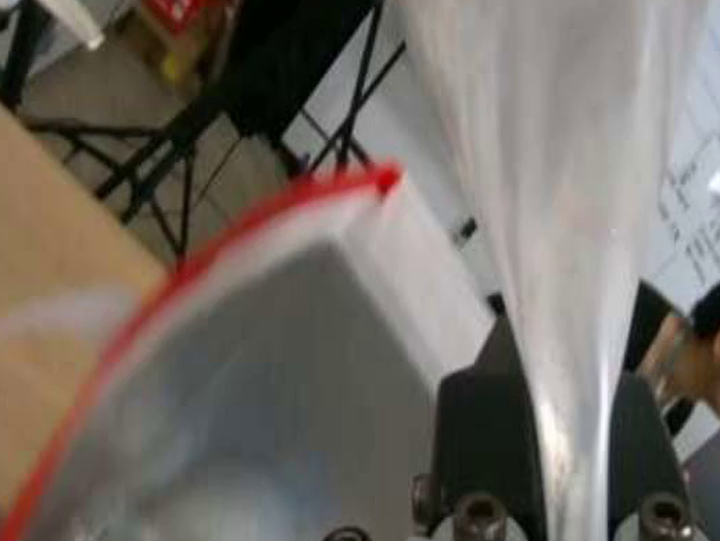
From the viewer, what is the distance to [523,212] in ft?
0.358

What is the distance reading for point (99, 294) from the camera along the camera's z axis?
0.571m

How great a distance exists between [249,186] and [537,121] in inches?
96.50

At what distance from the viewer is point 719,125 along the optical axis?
2333mm

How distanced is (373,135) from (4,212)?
2212mm

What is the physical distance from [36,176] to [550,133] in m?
0.564

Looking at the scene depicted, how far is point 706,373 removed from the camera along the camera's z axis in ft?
4.654

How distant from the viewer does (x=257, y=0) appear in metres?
2.506

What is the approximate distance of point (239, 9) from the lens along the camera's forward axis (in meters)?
2.518

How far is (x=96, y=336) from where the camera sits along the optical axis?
0.544 m

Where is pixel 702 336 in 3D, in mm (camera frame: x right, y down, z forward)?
(784, 111, 1435)

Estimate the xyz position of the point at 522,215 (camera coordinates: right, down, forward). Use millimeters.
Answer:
(27, -7, 109)

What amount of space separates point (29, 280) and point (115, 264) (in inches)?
3.19

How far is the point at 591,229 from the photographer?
107 millimetres

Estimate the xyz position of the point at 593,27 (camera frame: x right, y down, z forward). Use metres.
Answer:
(0.041, -0.032, 0.115)

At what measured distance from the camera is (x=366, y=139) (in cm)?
272.1
